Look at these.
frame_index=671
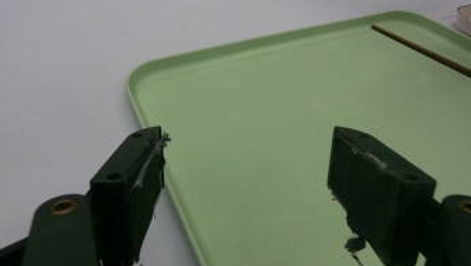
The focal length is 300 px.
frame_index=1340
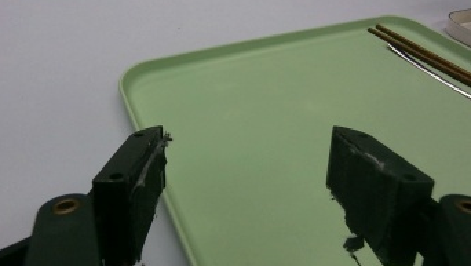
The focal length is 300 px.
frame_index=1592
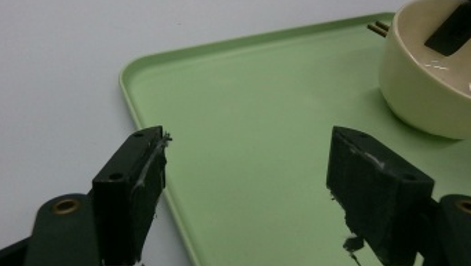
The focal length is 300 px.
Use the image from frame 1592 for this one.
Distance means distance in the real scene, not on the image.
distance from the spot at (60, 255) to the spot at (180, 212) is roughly 13.6 cm
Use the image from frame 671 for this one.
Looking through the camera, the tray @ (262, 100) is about 26.3 cm away.
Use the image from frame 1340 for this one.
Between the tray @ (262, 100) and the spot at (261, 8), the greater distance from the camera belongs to the spot at (261, 8).
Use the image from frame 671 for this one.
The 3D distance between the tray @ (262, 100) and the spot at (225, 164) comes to 7.8 cm.
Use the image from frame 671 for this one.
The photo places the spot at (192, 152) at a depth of 21.7 cm.
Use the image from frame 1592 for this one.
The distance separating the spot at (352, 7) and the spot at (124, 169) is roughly 44.9 cm.
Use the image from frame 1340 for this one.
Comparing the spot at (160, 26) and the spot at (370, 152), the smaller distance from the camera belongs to the spot at (370, 152).
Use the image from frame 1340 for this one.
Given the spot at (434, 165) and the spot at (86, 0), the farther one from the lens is the spot at (86, 0).
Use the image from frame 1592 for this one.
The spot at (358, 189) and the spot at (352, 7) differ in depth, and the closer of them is the spot at (358, 189).
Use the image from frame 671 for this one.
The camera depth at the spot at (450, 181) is 21.9 cm.
